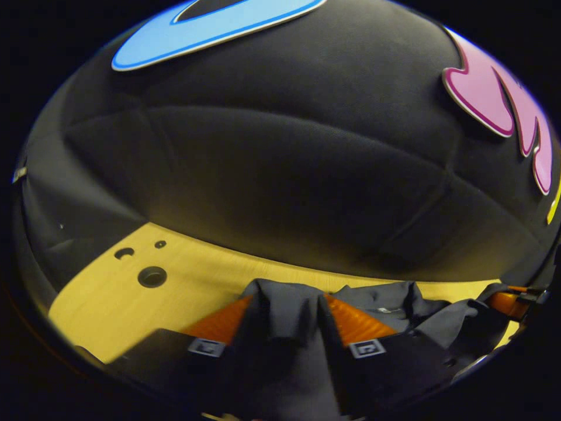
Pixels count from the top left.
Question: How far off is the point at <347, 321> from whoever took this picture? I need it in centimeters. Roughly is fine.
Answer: 9

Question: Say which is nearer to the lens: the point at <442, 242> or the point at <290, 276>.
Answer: point at <442, 242>

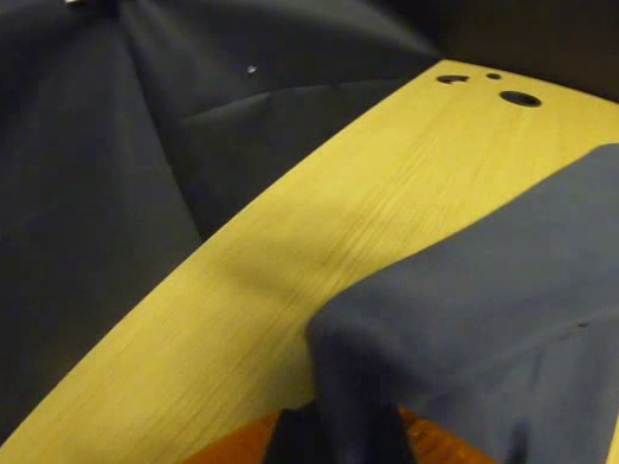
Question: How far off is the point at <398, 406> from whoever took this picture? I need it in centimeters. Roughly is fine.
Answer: 13

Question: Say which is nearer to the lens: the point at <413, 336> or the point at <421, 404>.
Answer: point at <421, 404>

